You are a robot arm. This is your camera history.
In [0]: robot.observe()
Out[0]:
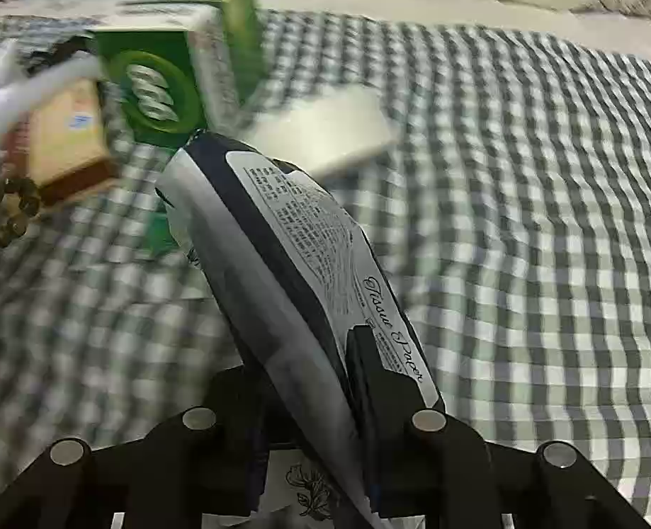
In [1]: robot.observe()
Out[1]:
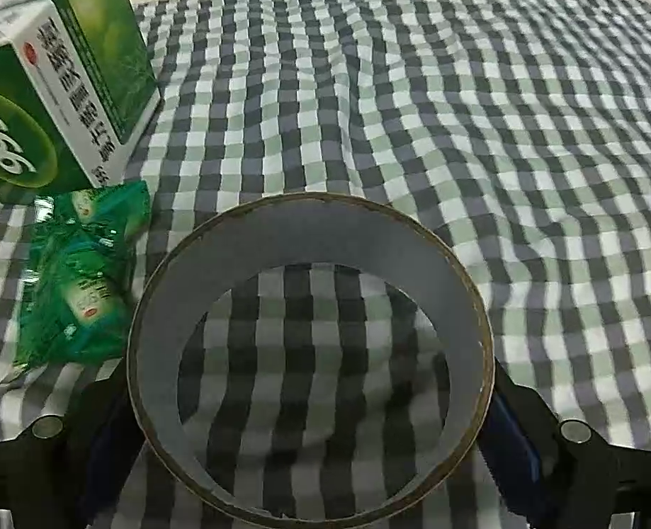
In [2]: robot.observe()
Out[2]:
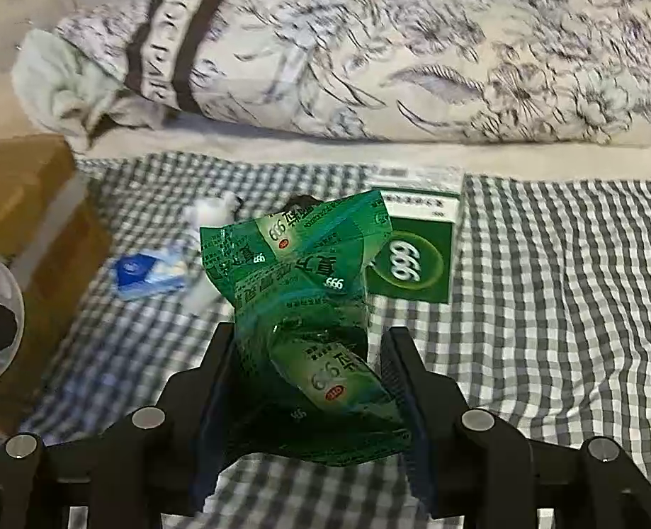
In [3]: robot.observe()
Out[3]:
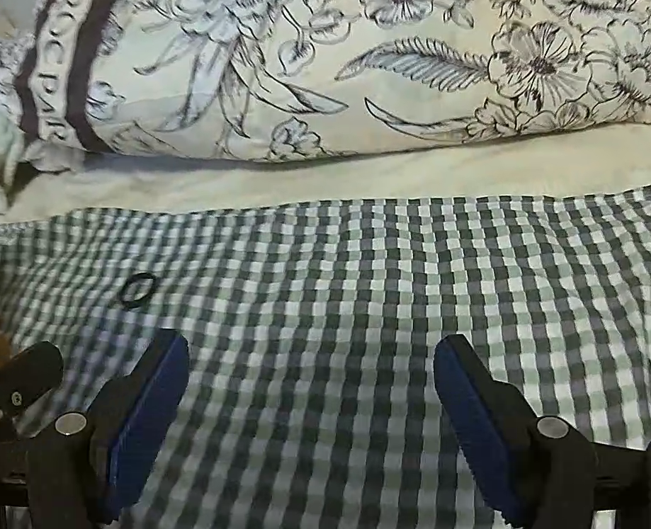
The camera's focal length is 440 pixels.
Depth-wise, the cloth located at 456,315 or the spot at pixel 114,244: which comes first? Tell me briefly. The cloth located at 456,315 is in front.
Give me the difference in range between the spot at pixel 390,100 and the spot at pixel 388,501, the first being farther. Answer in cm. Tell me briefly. by 15.9cm
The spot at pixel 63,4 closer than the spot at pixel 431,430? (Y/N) N
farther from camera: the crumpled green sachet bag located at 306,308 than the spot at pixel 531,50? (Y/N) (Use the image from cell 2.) N
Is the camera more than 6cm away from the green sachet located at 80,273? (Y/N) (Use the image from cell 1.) Y
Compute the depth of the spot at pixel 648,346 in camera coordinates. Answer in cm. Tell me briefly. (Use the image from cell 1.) Approximately 13.7cm.
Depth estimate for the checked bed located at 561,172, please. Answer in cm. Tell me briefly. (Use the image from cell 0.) I'd say 25.8cm.
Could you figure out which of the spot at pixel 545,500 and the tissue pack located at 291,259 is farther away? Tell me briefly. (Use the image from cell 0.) The tissue pack located at 291,259, I'd say.
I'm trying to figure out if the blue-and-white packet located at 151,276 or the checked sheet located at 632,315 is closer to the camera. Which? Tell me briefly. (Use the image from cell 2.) The checked sheet is closer to the camera.
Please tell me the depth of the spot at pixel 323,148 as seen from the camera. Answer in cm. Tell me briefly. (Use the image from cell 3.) Looks like 39.1cm.
